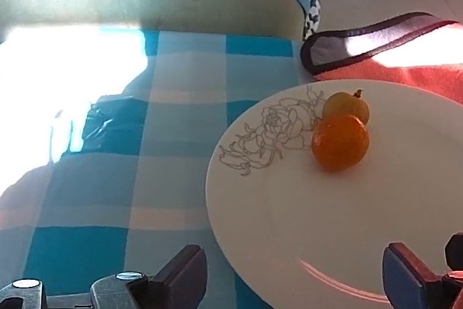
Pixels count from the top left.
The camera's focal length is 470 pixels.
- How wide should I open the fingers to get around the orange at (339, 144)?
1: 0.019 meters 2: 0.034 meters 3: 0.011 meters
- 2
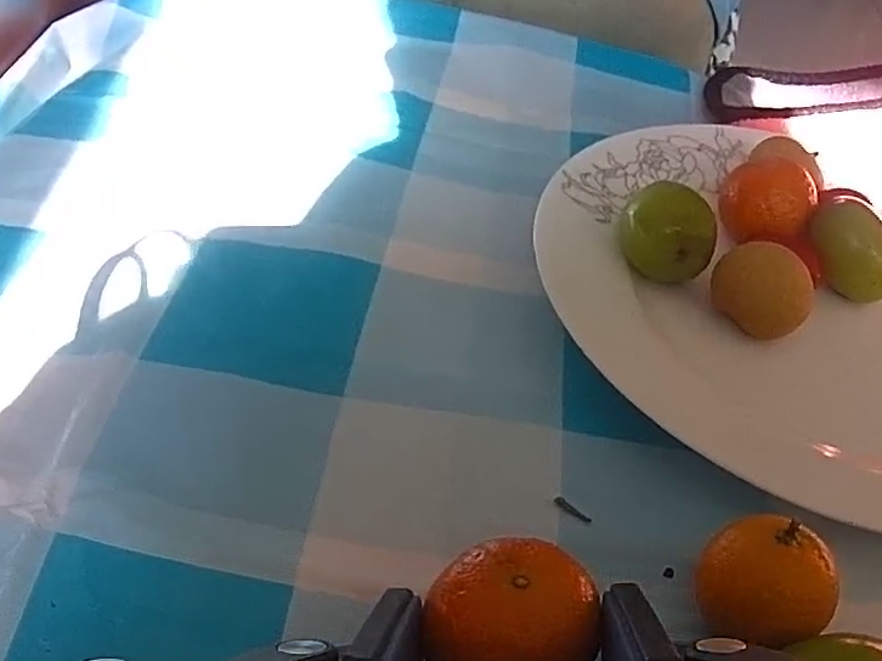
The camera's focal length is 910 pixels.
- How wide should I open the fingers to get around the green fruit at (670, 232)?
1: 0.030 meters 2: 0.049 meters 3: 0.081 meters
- 1
